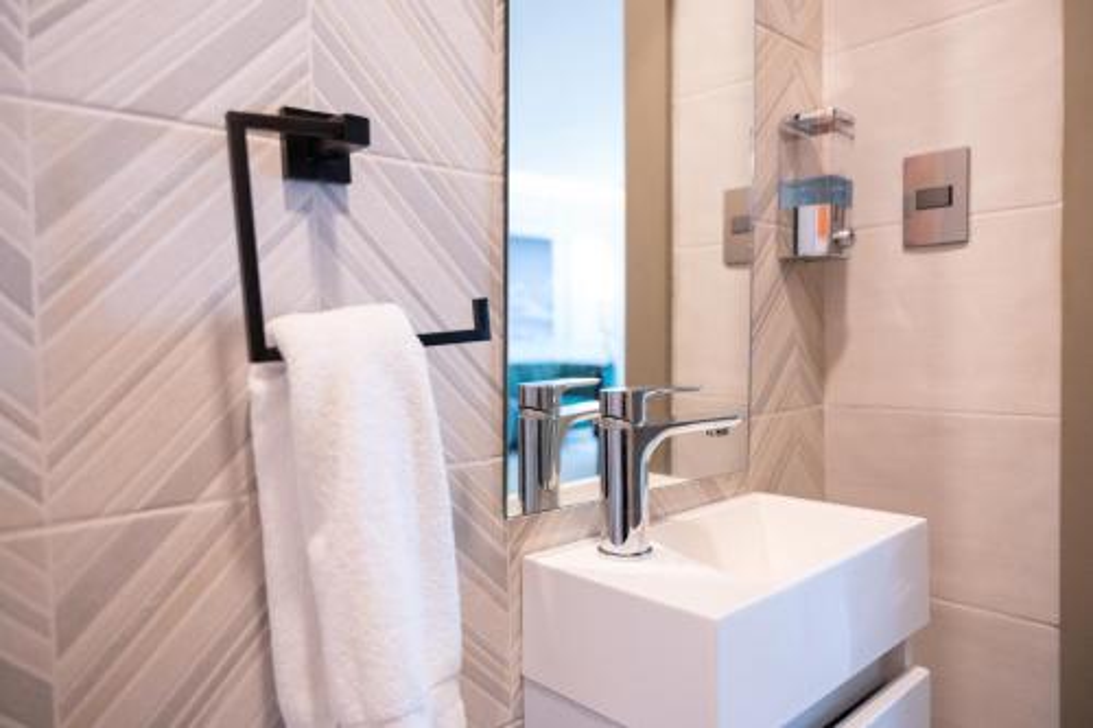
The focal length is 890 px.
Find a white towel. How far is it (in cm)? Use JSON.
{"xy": [357, 525], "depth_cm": 63.5}
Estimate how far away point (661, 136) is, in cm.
107.9
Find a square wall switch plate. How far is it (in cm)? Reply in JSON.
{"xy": [936, 197], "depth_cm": 114.6}
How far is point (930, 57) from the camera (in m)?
1.155
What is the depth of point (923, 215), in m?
1.160
